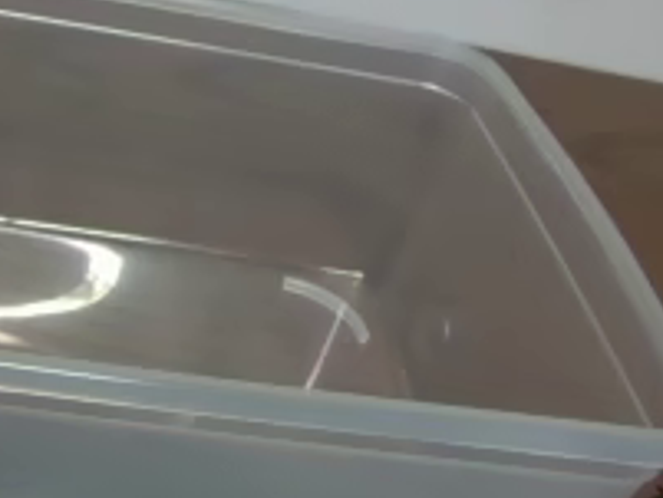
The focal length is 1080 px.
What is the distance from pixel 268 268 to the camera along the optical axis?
0.42 metres

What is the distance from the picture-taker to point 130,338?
1.191 feet

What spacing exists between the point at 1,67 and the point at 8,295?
3.10 inches

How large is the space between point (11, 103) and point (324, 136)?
4.35 inches

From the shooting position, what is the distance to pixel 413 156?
0.39 m

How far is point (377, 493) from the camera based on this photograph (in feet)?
0.80

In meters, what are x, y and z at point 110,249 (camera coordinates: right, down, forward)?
(-0.083, 0.000, 0.397)

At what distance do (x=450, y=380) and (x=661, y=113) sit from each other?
1.113 ft

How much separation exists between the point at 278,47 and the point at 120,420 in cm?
18.2

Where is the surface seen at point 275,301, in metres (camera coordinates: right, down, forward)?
(-0.022, 0.019, 0.404)

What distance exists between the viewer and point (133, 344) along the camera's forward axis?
1.182 feet

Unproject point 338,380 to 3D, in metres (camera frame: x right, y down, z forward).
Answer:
(0.000, 0.045, 0.382)

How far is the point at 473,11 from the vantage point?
2.103ft

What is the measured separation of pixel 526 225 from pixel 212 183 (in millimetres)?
113

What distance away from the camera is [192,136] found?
1.242 ft

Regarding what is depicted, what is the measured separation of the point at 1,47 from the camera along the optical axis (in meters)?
0.34

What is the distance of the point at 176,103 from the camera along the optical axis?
369mm
